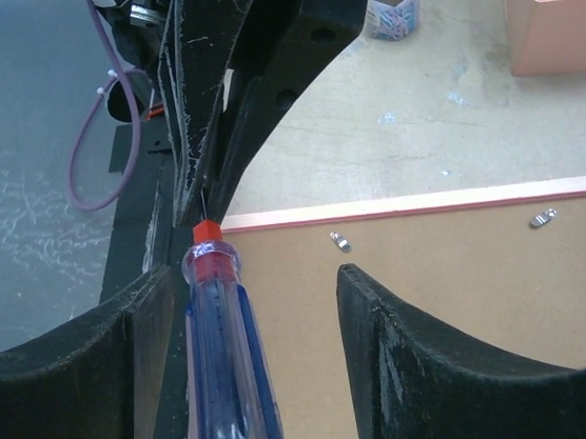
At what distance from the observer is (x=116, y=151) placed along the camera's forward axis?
0.525 meters

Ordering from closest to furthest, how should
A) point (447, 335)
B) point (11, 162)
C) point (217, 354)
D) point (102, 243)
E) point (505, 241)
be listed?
point (447, 335) < point (217, 354) < point (505, 241) < point (102, 243) < point (11, 162)

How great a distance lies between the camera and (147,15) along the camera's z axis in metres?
0.192

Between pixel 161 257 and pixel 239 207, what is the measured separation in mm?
93

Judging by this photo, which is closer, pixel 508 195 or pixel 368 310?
pixel 368 310

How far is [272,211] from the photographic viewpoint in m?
0.441

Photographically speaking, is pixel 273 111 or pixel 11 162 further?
pixel 11 162

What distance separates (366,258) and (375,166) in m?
0.099

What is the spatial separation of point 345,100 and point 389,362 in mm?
439

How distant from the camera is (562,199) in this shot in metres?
0.394

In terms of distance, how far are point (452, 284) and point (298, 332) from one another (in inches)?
5.20

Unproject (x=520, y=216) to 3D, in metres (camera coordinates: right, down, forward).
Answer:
(0.189, -0.002, 0.395)

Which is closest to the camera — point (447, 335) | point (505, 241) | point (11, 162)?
point (447, 335)

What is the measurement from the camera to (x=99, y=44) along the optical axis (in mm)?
619

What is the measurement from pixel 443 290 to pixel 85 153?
0.425 metres

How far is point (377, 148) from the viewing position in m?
0.463

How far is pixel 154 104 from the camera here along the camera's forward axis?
20.87 inches

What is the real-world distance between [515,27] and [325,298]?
0.315 meters

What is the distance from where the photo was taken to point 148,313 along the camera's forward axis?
10.7 cm

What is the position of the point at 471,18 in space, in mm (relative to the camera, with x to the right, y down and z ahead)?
(193, -218, 511)

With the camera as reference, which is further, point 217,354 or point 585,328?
point 585,328

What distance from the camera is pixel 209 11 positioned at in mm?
136

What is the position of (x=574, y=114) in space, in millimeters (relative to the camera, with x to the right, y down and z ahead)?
(257, -96, 436)
